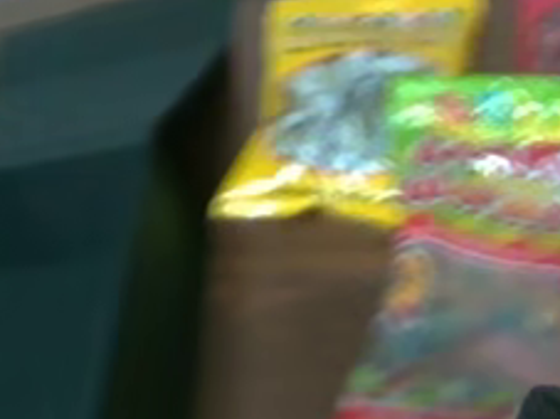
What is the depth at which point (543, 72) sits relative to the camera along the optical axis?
39.2 centimetres

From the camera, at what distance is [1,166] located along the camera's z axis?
0.356 meters

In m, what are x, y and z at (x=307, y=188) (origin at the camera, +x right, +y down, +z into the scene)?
(0.011, -0.010, 0.382)

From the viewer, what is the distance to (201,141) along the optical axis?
447mm

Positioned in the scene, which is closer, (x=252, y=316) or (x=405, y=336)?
(x=405, y=336)

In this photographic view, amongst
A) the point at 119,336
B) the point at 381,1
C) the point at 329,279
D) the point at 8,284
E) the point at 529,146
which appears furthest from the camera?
the point at 381,1

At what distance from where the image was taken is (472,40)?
433 mm

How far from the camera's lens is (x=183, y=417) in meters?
0.333

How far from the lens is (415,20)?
439mm

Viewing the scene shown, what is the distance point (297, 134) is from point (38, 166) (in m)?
0.126

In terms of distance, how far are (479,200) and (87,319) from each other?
185 millimetres

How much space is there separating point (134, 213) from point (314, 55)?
159mm

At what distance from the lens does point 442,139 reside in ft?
1.161

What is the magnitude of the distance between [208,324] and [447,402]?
114mm

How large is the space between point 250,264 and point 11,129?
5.71 inches

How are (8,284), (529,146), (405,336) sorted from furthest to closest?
(8,284) → (529,146) → (405,336)

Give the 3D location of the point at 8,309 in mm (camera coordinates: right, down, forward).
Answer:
(-140, 52, 400)

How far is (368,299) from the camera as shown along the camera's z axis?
0.356 metres

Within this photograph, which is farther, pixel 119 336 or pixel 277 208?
pixel 277 208

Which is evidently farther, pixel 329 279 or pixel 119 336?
pixel 329 279

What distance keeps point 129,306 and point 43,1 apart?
0.388 metres

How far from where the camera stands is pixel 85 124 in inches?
14.47

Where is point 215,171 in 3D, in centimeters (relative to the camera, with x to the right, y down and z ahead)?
(-3.5, -2.1, 42.9)
